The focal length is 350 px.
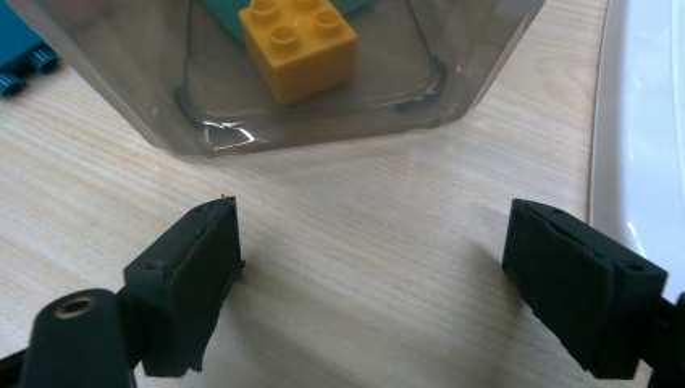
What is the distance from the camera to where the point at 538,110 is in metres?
0.133

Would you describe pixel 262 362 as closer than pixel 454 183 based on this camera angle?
Yes

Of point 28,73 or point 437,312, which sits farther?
point 28,73

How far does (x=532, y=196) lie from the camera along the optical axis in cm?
11.5

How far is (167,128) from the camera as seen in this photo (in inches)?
4.22

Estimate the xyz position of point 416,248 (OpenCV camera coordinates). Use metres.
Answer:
(0.022, 0.016, 0.106)

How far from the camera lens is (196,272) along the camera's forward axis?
0.067m

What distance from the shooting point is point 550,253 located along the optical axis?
0.072m

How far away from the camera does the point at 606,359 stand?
6.1cm

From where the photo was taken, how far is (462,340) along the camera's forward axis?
3.69 inches

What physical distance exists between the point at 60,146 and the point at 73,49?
6.3 centimetres

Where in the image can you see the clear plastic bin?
[147,97]

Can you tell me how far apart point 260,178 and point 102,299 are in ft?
0.218

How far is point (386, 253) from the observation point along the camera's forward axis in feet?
0.346

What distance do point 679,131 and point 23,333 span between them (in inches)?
8.06

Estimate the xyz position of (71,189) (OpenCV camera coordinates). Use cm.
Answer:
(-8.9, -0.1, 11.5)

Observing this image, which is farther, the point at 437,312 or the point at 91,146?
the point at 91,146
